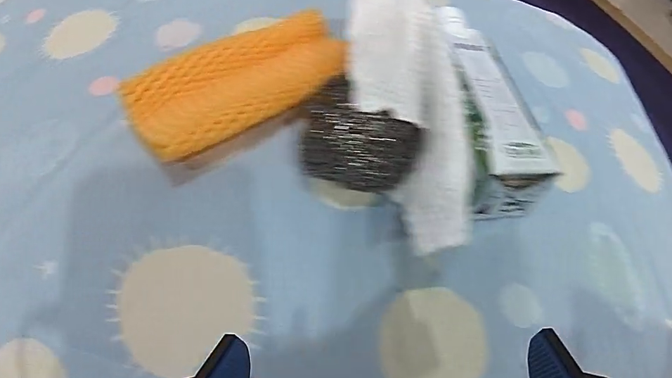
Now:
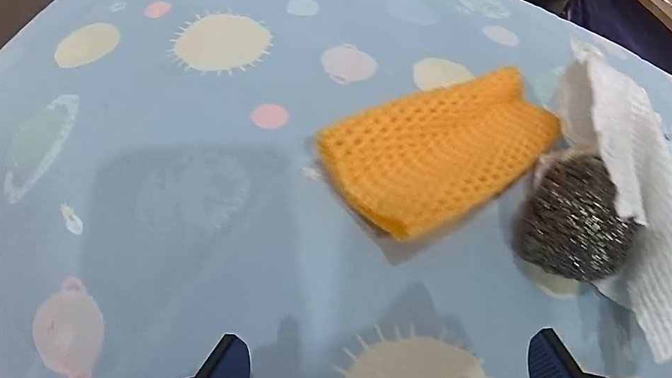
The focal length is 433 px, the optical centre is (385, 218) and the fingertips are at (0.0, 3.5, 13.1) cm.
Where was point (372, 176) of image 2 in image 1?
[158, 115]
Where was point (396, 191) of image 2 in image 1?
[175, 124]
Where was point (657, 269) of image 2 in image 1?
[428, 164]
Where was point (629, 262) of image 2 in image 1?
[412, 166]
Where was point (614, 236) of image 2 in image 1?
[371, 134]
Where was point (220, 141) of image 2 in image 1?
[62, 110]
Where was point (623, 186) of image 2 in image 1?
[372, 83]
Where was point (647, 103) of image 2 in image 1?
[441, 15]
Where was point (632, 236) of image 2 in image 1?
[414, 139]
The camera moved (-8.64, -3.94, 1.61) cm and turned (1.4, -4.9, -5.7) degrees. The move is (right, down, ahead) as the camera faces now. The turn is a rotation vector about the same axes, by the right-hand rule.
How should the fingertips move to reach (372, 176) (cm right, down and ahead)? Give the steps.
In image 1: (158, 115)
Lens distortion: too large to triangulate
Estimated depth: about 18.6 cm
Right of the camera = (x - centre x) * depth / focal length = (372 - 385) * 18.6 / 433 = -0.6 cm
Down from the camera = (y - centre y) * depth / focal length = (176 - 218) * 18.6 / 433 = -1.8 cm
Offset = (right, down, depth) - fingertips = (-0.6, -1.8, 18.6) - (0.0, 3.5, 13.1) = (-0.6, -5.3, 5.5) cm
Would closing now pinch that exact spot? no
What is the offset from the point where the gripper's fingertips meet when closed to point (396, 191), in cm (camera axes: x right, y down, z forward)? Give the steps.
In image 1: (175, 124)
Lens distortion: too large to triangulate
Estimated depth: about 18.1 cm
Right of the camera = (x - centre x) * depth / focal length = (396 - 385) * 18.1 / 433 = 0.5 cm
Down from the camera = (y - centre y) * depth / focal length = (191 - 218) * 18.1 / 433 = -1.1 cm
Offset = (right, down, depth) - fingertips = (0.5, -1.1, 18.1) - (0.0, 3.5, 13.1) = (0.5, -4.6, 5.0) cm
Would closing now pinch that exact spot? no
